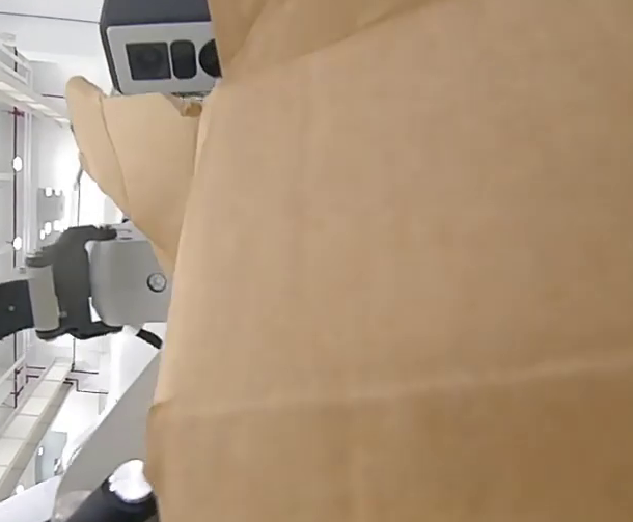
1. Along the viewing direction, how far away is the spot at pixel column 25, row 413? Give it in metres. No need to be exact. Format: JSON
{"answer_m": 5.6}
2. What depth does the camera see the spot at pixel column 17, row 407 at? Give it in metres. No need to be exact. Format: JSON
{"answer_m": 5.7}
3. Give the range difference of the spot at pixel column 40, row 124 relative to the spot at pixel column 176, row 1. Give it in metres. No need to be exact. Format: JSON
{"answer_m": 6.1}
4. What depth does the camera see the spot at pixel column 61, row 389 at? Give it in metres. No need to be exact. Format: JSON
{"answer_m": 5.9}
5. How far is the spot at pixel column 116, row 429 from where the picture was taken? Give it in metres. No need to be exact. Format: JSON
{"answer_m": 0.1}
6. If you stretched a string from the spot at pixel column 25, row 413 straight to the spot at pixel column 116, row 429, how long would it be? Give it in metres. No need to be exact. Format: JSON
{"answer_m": 6.9}
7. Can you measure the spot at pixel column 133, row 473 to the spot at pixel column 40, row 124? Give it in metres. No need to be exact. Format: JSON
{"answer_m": 7.4}
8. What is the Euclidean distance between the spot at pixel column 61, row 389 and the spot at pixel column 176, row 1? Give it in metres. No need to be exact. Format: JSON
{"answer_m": 6.8}
